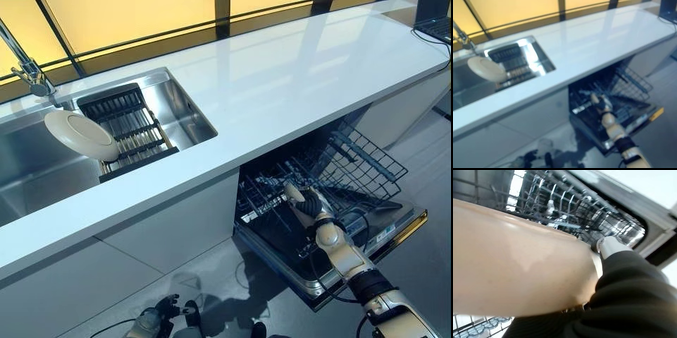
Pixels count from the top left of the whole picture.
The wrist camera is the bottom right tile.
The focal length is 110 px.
Input: So how far away from us is pixel x=649, y=251 in this picture? Report lengths in cm.
Output: About 20.5 centimetres.
Input: Is pixel x=515, y=280 or is pixel x=658, y=242 the farther one from the camera?
Output: Pixel x=658, y=242 is the more distant one.
Input: Less than 10 centimetres from the camera: is that where pixel x=505, y=285 is?
Output: Yes
Input: Estimate the camera's range to pixel x=470, y=259. Report lengths in cm.
Output: Roughly 6.3 centimetres from the viewpoint.
Input: Can you estimate how far pixel x=515, y=280 is from pixel x=505, y=285? Report lengths in cm.
Output: About 0.6 centimetres.
Input: How far back from the lens is pixel x=656, y=249? Report lengths in cm.
Output: Roughly 19.8 centimetres from the viewpoint.
Input: So how far away from us is pixel x=645, y=219 in this picture? Report lengths in cm.
Output: Around 20.8 centimetres.
